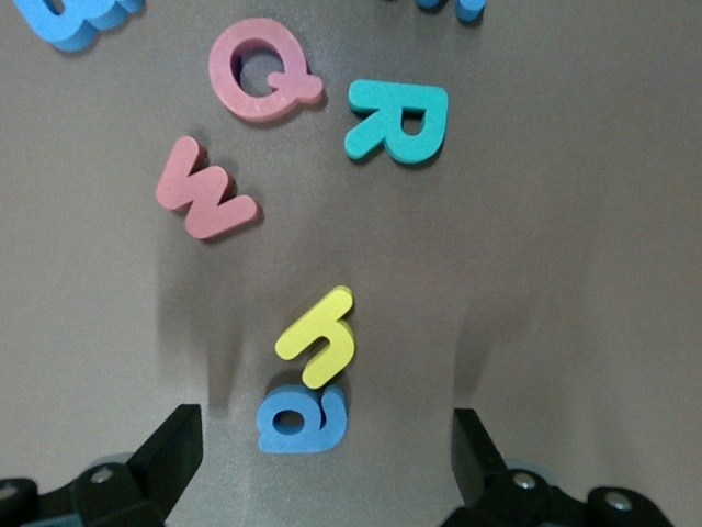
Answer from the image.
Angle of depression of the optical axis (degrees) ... 84
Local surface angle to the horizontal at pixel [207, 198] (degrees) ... 1
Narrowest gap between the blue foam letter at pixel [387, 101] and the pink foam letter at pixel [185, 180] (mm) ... 36
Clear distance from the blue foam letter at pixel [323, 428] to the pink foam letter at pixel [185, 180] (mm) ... 59
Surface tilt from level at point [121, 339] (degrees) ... 0
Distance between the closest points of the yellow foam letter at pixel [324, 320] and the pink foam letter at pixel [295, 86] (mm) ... 61
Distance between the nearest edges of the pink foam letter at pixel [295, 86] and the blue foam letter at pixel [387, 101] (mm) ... 9
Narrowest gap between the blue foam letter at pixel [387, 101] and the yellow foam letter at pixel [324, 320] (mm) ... 44
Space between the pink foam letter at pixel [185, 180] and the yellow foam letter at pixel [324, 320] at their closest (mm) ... 36
